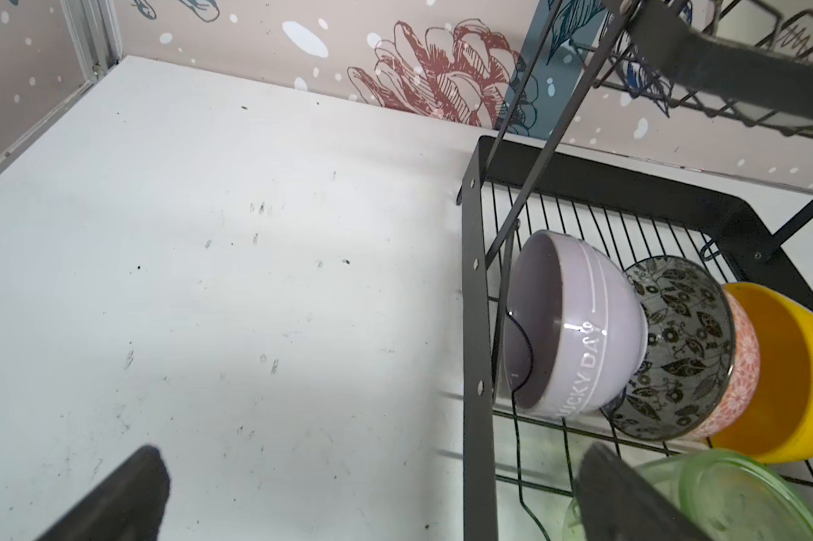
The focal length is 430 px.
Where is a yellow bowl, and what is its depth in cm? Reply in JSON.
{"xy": [794, 422], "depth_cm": 24.2}
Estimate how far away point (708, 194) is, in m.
0.435
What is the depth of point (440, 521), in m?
0.258
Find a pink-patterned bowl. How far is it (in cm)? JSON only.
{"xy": [743, 377], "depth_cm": 23.5}
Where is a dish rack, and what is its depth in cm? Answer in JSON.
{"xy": [529, 188], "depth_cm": 26.6}
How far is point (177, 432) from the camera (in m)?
0.268
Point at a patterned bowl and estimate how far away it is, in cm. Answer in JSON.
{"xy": [671, 395], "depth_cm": 30.4}
